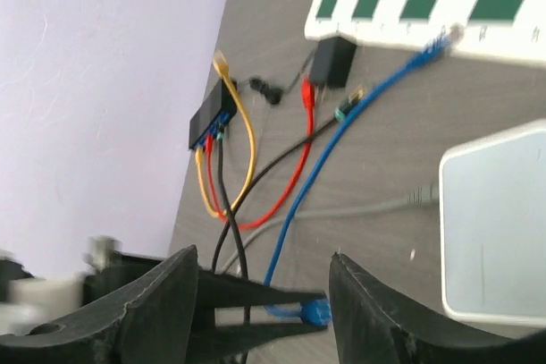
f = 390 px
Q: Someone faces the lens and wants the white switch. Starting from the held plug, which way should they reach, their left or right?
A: left
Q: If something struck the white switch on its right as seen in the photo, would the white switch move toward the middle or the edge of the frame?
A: the middle
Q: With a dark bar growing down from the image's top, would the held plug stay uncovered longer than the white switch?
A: yes
